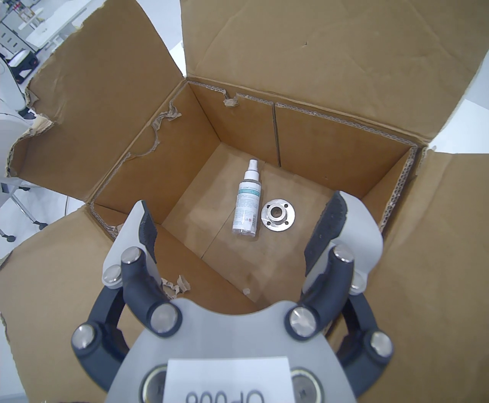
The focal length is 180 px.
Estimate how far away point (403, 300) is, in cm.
10.5
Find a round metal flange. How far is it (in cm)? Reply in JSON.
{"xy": [277, 215], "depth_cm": 31.6}
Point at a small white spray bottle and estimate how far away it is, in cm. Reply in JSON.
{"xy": [248, 202], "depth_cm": 30.3}
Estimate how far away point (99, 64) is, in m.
0.18
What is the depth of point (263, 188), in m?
0.34
